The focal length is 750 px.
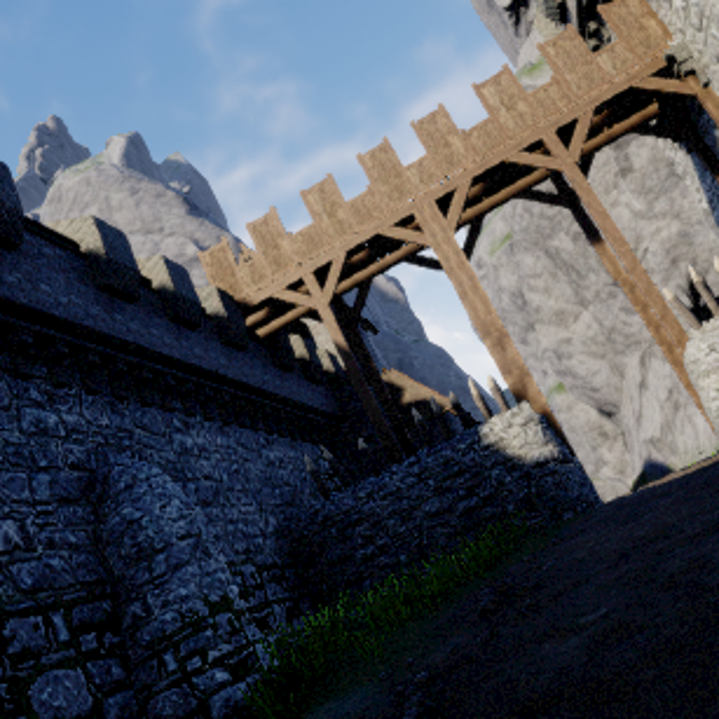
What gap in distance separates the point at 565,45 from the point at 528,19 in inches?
2156

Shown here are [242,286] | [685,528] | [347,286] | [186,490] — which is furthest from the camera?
[347,286]

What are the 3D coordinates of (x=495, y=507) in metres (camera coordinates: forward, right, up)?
(19.20, 3.34, -3.68)

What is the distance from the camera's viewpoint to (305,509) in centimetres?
2315

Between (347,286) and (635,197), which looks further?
(635,197)

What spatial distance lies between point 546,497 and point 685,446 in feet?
108

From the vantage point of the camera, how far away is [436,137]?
73.6 feet

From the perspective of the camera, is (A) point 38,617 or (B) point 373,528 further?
(B) point 373,528

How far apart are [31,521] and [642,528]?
30.7 feet

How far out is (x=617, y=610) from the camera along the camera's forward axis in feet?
25.7

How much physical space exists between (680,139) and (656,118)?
1.25 m

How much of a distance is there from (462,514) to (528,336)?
6413 centimetres

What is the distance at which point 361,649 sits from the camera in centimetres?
1212

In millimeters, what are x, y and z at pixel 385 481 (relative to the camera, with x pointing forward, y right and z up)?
(20396, 637, -3260)

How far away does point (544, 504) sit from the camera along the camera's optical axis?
1886 centimetres

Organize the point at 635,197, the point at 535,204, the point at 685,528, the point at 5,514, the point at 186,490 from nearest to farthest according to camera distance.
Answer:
the point at 685,528
the point at 5,514
the point at 186,490
the point at 635,197
the point at 535,204

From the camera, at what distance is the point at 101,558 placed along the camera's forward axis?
41.9 ft

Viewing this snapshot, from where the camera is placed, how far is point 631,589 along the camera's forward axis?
8368 mm

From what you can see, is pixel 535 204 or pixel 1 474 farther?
pixel 535 204

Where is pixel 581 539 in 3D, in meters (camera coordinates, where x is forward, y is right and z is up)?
(13.00, 3.69, -3.01)

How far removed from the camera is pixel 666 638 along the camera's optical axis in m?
6.34

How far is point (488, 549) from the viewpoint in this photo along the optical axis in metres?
15.5

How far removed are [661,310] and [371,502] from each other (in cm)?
900
